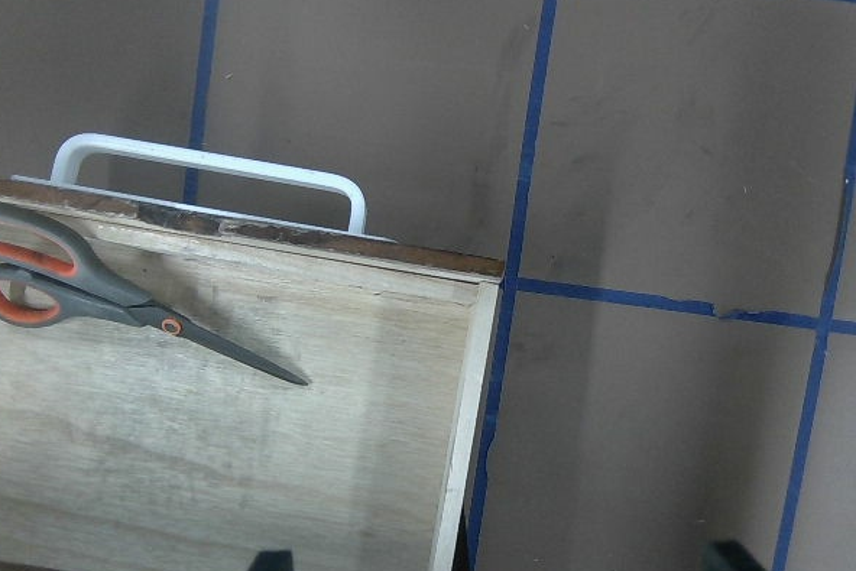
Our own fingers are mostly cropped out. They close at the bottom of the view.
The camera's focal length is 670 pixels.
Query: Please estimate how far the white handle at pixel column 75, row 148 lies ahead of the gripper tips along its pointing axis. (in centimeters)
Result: That'd be 20.9 centimeters.
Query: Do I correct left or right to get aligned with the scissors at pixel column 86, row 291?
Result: From what I can see, left.
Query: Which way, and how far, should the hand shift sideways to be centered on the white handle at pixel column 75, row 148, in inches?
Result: Approximately 8.2 inches to the left.
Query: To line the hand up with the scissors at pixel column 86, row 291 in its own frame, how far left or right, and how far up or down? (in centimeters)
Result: Move 20.4 centimeters to the left and 5.2 centimeters up.
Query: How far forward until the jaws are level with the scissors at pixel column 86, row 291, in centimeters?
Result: Estimated 20.3 centimeters.
